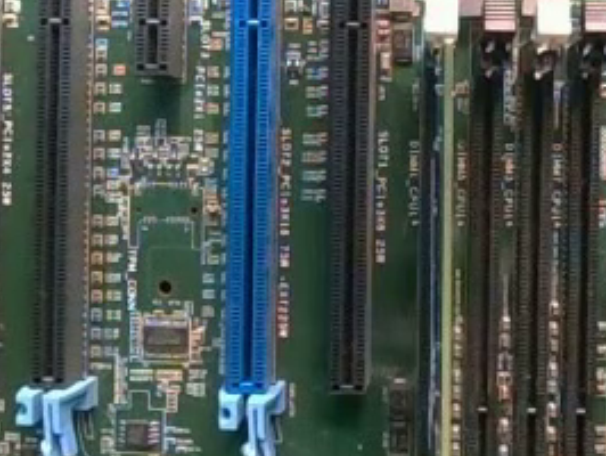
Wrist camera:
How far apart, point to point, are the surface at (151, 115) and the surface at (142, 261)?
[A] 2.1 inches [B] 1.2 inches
B
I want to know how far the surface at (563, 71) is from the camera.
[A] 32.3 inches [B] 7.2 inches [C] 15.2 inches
B
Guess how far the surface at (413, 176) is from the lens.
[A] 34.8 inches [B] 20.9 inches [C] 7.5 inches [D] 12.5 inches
C
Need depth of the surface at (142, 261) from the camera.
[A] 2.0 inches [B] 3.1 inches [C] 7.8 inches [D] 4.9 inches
C
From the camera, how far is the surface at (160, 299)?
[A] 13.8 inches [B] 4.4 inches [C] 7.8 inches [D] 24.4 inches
C
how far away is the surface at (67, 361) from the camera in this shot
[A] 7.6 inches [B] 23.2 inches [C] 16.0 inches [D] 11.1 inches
A
